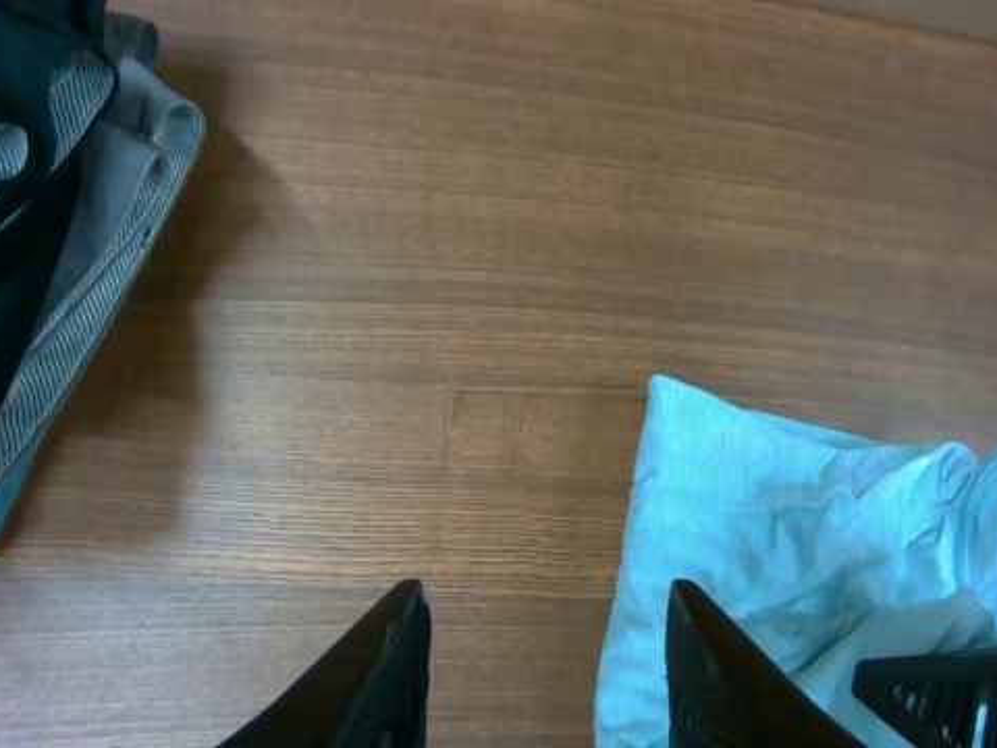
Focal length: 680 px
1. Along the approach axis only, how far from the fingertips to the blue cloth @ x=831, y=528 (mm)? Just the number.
189
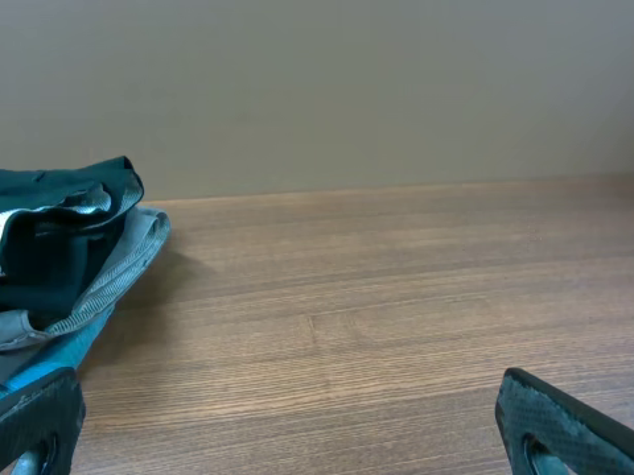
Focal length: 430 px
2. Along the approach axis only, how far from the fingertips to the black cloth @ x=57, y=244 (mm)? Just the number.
172
